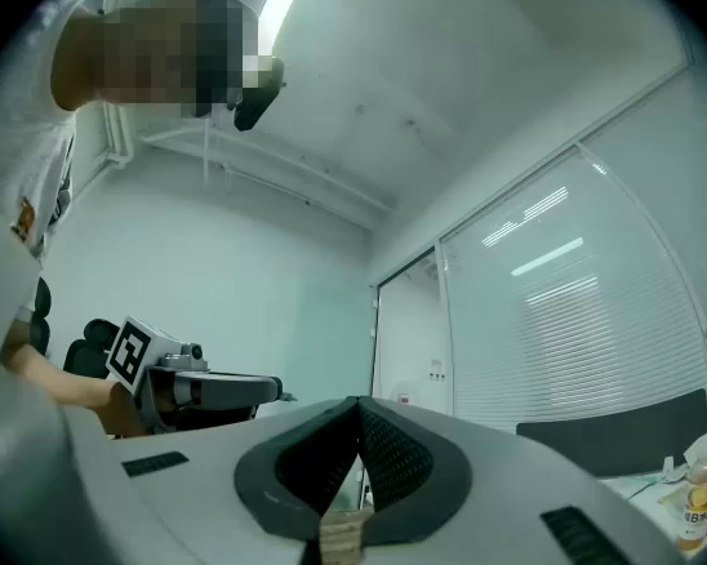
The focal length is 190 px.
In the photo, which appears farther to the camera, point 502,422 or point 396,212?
point 396,212

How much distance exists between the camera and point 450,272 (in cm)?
136.8

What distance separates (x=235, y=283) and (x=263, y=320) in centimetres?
48.1

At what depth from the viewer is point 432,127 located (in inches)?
72.07

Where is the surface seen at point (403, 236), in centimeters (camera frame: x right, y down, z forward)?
(54.1, -50.8, 209.1)

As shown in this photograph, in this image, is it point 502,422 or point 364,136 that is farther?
point 364,136

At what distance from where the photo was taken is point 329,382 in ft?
5.440

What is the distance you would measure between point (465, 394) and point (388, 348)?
1.398 metres

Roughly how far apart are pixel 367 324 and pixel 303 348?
2.341 feet

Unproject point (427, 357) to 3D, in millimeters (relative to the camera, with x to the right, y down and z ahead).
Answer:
(964, 970, 2312)

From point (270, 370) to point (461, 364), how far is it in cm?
150.5

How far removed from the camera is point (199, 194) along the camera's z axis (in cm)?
197.6

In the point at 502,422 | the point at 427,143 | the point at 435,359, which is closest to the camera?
the point at 502,422

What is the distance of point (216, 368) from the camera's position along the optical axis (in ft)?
4.485

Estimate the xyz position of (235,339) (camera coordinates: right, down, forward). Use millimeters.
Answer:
(-1055, 493, 1539)

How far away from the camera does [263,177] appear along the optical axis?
2207 millimetres

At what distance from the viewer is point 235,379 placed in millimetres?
144

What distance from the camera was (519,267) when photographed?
911 mm

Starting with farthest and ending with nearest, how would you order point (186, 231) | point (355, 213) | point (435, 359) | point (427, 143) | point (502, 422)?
point (355, 213), point (435, 359), point (427, 143), point (186, 231), point (502, 422)

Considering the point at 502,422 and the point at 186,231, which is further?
the point at 186,231

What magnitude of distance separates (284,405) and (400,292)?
75.02 inches

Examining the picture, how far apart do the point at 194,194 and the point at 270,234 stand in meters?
1.159

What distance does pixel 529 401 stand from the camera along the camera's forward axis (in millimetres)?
601
